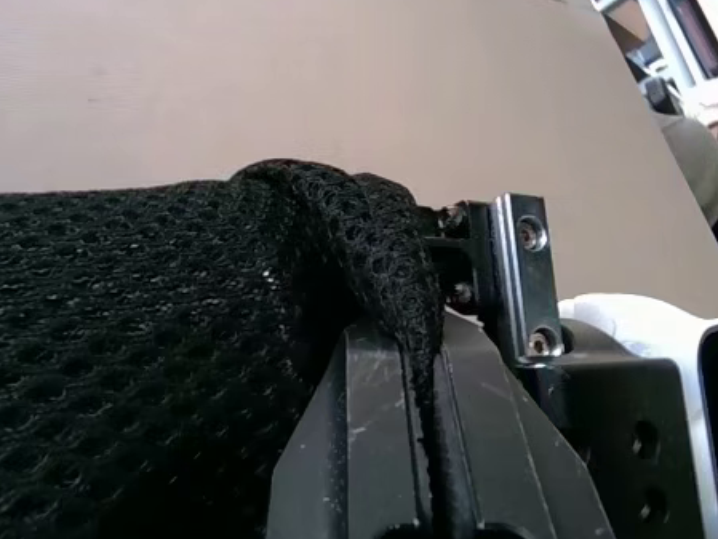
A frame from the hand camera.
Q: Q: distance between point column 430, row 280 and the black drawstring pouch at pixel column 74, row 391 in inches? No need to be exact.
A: The vector from point column 430, row 280 to the black drawstring pouch at pixel column 74, row 391 has a length of 2 inches.
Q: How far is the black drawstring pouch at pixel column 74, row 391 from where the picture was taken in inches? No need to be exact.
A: Relative to the camera, the black drawstring pouch at pixel column 74, row 391 sits at a depth of 3 inches.
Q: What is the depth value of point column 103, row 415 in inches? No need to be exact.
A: From where the picture was taken, point column 103, row 415 is about 3 inches away.
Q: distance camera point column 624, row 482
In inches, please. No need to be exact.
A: The z-distance from the camera to point column 624, row 482 is 4 inches.
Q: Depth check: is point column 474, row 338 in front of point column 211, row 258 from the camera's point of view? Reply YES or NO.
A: YES
